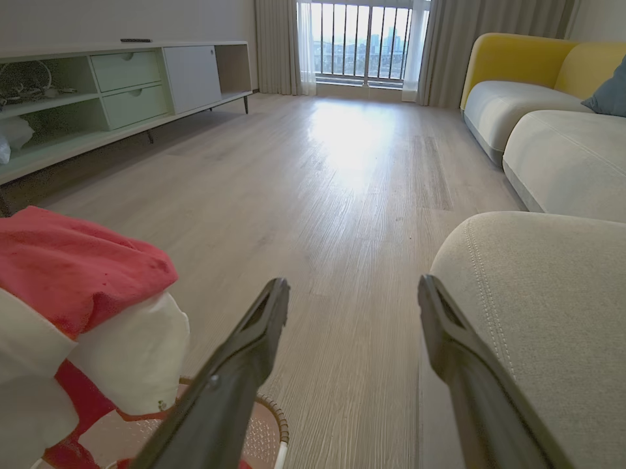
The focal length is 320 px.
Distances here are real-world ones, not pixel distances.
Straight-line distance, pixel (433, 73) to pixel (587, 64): 1.51m.
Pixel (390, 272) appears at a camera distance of 0.90m.
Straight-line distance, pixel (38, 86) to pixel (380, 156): 1.46m.
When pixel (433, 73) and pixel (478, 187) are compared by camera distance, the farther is pixel (433, 73).
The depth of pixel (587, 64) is 1.72m.
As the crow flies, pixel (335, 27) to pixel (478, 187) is 2.62m.
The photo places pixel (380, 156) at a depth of 1.77m.
